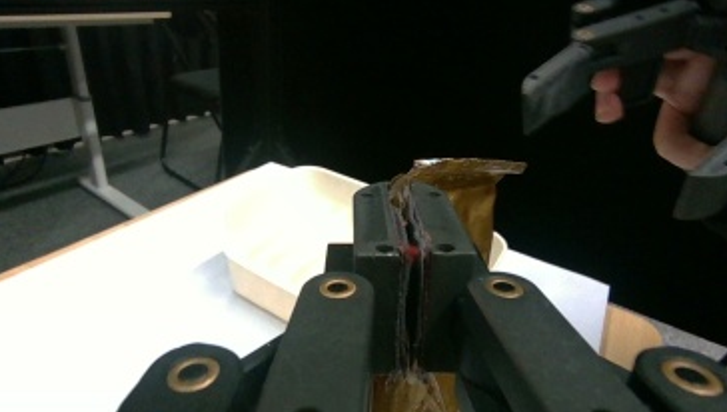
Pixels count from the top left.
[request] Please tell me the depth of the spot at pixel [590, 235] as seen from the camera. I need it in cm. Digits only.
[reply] 92.2
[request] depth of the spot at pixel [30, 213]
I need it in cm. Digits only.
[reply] 160.1
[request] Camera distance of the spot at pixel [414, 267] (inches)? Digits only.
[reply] 3.3
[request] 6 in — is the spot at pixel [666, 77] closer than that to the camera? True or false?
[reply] false
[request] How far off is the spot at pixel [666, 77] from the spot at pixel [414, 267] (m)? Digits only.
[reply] 0.221
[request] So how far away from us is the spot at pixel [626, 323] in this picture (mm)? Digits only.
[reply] 476
